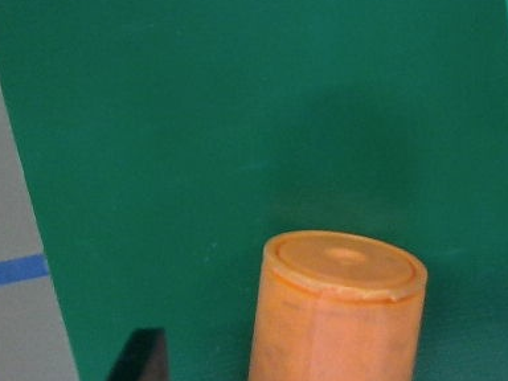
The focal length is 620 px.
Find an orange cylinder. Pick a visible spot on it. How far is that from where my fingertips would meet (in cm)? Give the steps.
Where the fingertips would meet: pixel (349, 339), depth: about 16.0 cm
Orange cylinder: pixel (341, 295), depth: about 15.2 cm
Ahead = object depth - fingertip depth = 15.2 - 16.0 = -0.8 cm
Right of the fingertips: about -0.3 cm
Down from the fingertips: about -1.4 cm
Straight-line distance = sqrt(ahead^2 + right^2 + down^2) = sqrt((-0.8)^2 + (-0.3)^2 + (-1.4)^2) = 1.6 cm
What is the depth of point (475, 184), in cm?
18.6
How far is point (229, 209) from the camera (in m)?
0.18
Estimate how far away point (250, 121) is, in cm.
17.9
